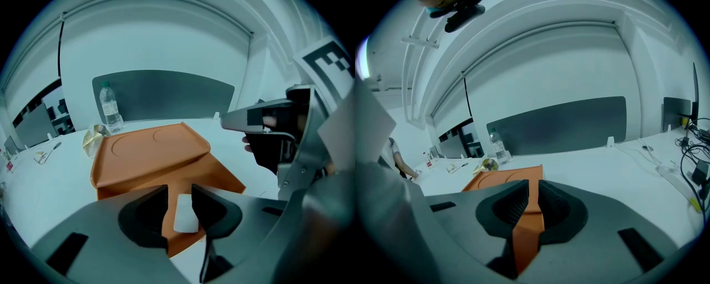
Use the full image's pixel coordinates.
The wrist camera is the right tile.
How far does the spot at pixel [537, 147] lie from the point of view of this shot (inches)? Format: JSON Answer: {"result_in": 19.2}
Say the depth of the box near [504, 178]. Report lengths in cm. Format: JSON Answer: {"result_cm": 24.4}
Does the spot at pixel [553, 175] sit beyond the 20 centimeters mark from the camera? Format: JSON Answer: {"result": true}
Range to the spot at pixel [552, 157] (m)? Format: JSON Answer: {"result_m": 0.446}
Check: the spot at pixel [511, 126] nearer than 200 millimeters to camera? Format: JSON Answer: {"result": false}
